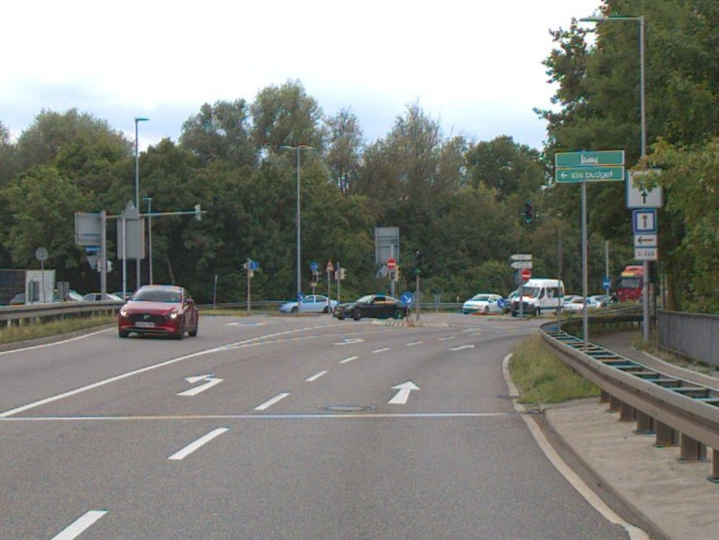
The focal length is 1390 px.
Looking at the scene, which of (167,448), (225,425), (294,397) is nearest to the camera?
(167,448)

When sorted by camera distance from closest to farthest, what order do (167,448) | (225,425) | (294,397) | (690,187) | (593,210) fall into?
(167,448) < (225,425) < (294,397) < (690,187) < (593,210)

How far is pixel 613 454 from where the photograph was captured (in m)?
13.0

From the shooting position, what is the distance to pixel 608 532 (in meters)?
9.01

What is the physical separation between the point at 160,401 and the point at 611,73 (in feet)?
95.4

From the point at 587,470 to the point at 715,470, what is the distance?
4.23 ft

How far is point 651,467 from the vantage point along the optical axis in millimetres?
11868

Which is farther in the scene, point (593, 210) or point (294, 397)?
point (593, 210)

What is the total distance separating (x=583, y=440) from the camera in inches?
572

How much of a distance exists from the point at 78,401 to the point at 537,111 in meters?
39.3

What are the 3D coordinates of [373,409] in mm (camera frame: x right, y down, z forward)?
(183, 1740, 18306)

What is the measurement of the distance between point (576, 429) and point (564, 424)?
0.62 meters

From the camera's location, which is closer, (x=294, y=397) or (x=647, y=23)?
(x=294, y=397)

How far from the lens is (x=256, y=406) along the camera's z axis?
18.3m

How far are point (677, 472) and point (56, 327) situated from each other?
2600cm

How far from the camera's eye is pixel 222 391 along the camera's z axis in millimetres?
20480

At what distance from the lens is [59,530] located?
851 cm

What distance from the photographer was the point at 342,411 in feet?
58.4

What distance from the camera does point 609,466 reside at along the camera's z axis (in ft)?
39.9

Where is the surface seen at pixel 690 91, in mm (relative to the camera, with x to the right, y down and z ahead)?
(8151, -4198, 34668)

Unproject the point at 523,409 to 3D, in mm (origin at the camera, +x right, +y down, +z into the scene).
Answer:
(2212, 1804, 18891)

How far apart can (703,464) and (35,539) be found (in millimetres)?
6001

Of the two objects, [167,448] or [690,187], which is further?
[690,187]
